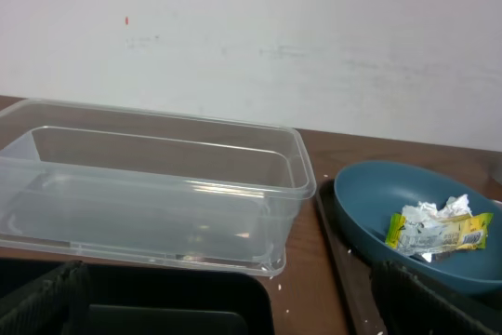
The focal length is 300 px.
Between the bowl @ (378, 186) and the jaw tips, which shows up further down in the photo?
The jaw tips are further down in the photo.
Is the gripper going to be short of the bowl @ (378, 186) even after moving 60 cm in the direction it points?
nope
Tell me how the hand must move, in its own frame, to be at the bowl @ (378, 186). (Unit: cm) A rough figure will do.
It's 21 cm right, 14 cm down and 30 cm forward.
